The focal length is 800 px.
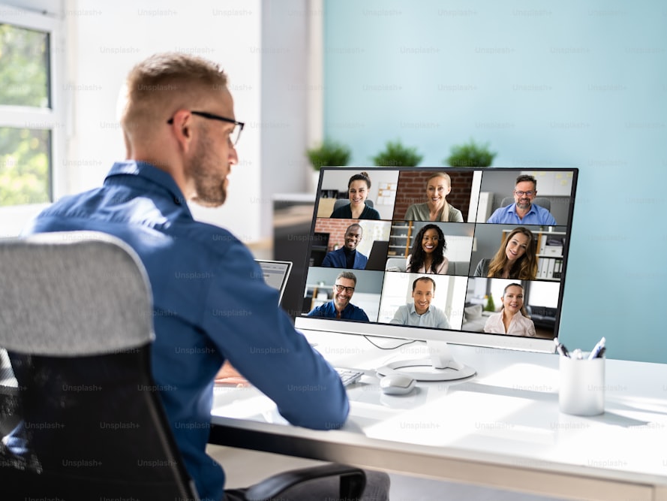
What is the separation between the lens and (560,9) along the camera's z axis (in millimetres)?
3900

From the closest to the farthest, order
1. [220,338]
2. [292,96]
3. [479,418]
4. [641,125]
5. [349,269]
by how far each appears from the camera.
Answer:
1. [220,338]
2. [479,418]
3. [349,269]
4. [641,125]
5. [292,96]

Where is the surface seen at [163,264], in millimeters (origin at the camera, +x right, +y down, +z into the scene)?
(-269, 23, 1268)

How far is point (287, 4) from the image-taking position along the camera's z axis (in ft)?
14.2

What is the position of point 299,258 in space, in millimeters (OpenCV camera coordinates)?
(-170, 42, 4003)

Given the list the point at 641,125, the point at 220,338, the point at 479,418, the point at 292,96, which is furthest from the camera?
the point at 292,96

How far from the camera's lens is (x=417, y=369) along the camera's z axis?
192cm

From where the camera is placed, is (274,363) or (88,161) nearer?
(274,363)

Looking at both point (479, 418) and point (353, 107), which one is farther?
point (353, 107)

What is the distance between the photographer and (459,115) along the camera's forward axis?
4.17 meters

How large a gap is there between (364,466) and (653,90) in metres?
2.95

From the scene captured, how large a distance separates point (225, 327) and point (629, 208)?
299cm

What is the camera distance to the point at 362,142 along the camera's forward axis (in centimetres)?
444

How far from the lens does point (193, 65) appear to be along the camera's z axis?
4.91ft

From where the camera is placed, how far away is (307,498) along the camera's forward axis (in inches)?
61.5

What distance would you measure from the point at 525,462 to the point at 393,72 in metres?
3.30

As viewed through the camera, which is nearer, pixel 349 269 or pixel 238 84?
pixel 349 269

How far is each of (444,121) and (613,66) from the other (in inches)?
34.7

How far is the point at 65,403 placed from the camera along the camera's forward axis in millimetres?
1139

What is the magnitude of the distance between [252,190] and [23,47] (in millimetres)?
1293

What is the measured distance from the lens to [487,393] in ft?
5.76

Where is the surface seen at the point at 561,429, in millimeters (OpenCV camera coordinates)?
(432, 338, 1500)

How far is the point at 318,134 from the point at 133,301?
3588 millimetres
